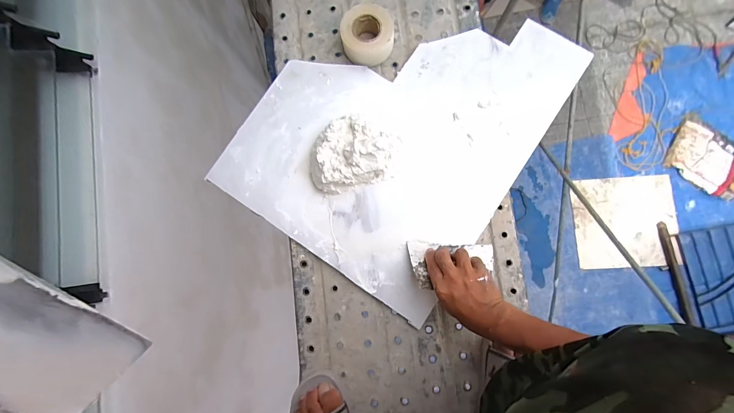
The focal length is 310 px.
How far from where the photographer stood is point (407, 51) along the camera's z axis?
2.141 feet

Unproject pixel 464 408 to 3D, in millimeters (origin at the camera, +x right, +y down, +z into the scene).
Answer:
(175, 363, 564)

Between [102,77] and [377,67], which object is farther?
[102,77]

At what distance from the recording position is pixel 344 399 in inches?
22.56

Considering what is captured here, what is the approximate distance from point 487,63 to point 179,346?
1265 millimetres

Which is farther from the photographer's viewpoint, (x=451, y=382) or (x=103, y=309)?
(x=103, y=309)

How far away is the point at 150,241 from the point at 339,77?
0.863 m

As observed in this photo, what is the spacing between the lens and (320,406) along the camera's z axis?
0.539 metres

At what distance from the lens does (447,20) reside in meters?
0.665

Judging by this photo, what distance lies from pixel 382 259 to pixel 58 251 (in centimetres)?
75.2

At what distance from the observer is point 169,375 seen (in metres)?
0.999

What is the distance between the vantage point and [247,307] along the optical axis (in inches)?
63.64

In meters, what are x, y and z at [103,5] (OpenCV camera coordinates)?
(-0.881, -0.672, 1.047)

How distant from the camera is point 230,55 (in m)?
2.131

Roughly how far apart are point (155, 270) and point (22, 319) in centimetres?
110.9

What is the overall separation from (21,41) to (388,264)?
1.090 meters

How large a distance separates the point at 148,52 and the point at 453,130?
1.286 meters

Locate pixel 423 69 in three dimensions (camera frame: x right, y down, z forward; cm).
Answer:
(11.5, -27.7, 63.3)

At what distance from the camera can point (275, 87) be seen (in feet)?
2.122

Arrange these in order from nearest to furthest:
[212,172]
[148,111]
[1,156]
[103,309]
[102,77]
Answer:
[212,172] < [1,156] < [103,309] < [102,77] < [148,111]

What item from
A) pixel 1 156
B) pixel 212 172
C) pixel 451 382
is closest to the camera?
pixel 451 382

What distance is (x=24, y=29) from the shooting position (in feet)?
2.618

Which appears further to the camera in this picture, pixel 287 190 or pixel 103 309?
pixel 103 309
